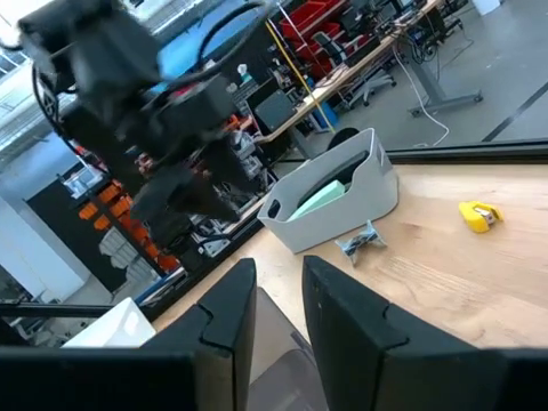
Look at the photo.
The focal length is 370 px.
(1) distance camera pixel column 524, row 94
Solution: ~97.1 in
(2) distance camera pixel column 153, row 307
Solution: ~28.5 in
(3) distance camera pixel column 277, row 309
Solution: ~13.9 in
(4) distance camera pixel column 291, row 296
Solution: ~19.3 in
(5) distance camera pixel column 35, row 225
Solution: ~166.3 in
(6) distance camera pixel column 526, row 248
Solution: ~12.7 in
